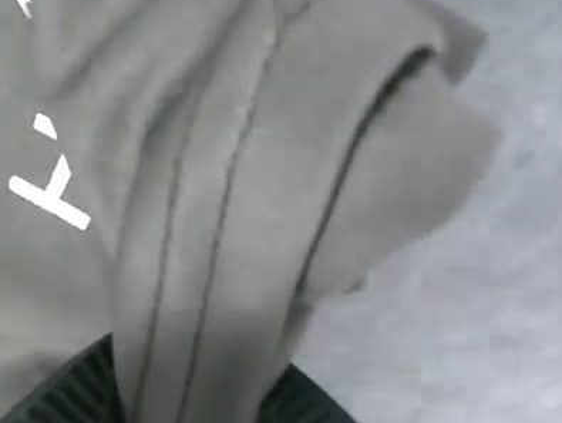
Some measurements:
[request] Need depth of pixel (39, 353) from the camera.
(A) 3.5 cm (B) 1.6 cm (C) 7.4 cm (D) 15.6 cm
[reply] (D)
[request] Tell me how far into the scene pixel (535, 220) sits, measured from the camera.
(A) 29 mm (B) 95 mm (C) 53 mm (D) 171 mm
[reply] (D)
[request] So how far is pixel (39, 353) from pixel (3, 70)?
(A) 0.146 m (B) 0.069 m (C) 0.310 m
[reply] (B)
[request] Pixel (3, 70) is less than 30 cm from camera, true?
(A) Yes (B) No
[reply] (A)
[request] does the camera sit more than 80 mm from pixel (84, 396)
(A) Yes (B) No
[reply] (A)
